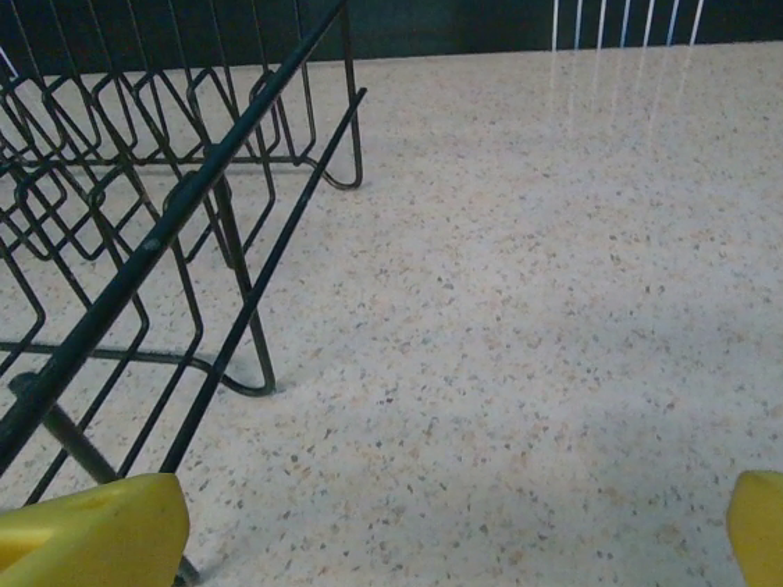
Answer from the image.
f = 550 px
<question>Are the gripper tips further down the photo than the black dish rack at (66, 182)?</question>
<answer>Yes.</answer>
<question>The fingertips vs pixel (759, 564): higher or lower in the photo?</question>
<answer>Higher.</answer>
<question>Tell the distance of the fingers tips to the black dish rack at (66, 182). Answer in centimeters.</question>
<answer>39.2 centimeters.</answer>
